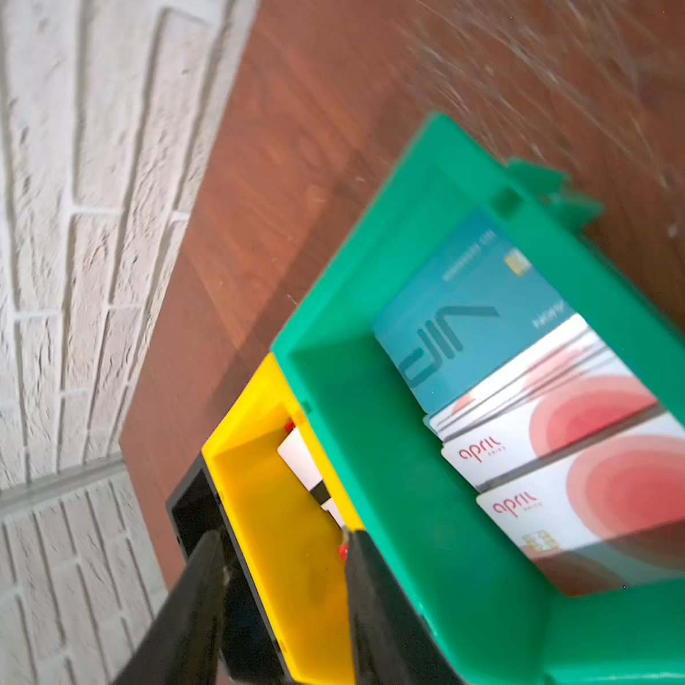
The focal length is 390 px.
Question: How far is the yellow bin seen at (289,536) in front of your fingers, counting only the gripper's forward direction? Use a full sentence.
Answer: Counting only the direction the gripper points, the yellow bin seen at (289,536) is ahead of the jaw tips by 0.115 m.

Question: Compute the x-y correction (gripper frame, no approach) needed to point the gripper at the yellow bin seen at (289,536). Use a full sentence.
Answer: In the gripper's own frame, pointing the fingers straight at the yellow bin seen at (289,536) calls for a shift of 0.003 m to the left and 0.141 m down.

